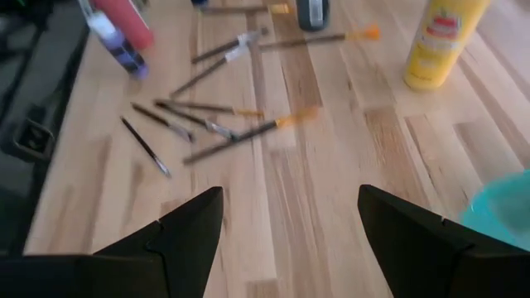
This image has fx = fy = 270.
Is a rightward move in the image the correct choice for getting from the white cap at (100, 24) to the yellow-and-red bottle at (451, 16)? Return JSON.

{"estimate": "yes"}

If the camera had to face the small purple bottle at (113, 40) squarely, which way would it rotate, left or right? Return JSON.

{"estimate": "left"}

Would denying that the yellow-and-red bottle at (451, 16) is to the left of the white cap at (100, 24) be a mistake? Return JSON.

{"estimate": "no"}

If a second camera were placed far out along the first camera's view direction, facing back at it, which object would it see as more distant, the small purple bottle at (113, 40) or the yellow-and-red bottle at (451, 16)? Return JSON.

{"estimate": "the yellow-and-red bottle"}

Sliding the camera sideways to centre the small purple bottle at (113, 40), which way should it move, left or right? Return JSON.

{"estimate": "left"}

